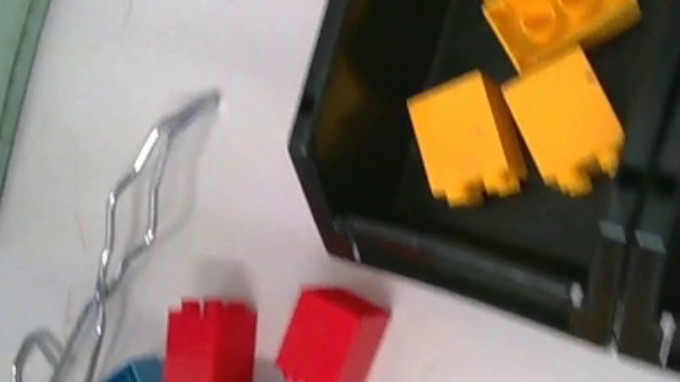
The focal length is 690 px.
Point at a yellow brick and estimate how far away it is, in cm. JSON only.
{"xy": [460, 118], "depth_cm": 26.7}
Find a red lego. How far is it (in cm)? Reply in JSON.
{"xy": [335, 328], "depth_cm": 29.3}
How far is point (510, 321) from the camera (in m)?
0.289
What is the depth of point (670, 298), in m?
0.231
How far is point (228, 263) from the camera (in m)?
0.361
